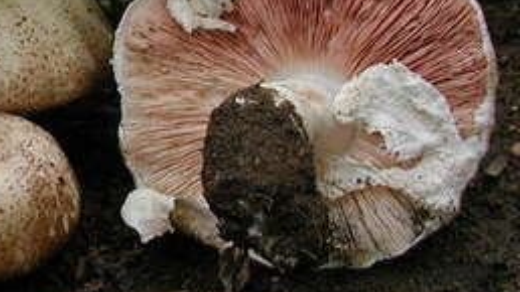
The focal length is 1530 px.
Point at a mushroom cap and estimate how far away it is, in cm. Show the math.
Pixel: (319, 57)
Edges: (113, 57), (492, 97)
Apparent span = √((492 - 113)² + (97 - 57)²) = 381 px
Real span ≈ 12.3 cm
Distance = focal length · real span / apparent span = 1530 · 12.3 / 381 = 49.4 cm
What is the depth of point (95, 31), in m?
0.539
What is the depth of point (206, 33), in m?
0.510
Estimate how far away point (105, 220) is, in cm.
51.7
